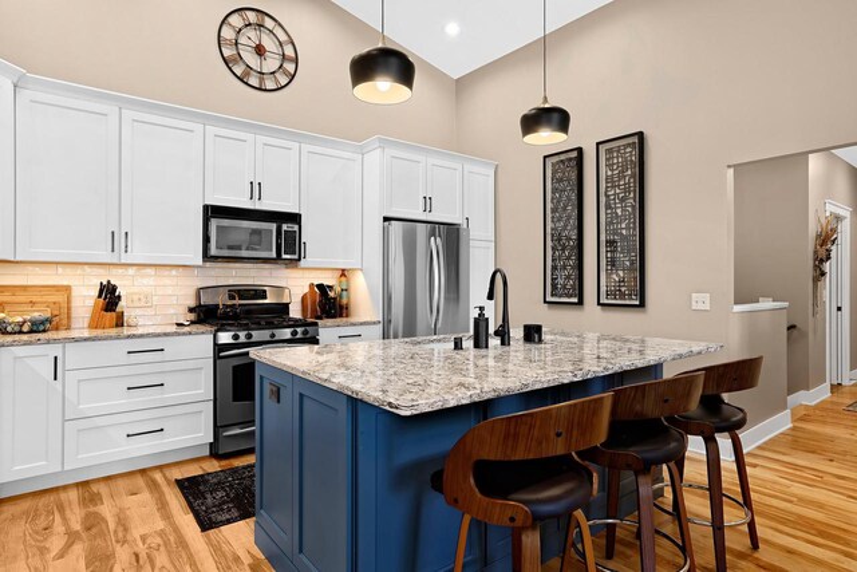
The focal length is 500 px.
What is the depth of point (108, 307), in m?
3.465
